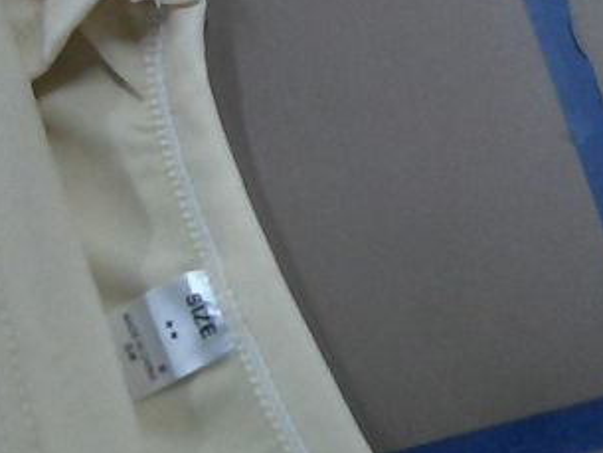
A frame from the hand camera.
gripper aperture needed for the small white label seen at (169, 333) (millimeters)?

25

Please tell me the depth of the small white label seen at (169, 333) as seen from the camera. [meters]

0.205

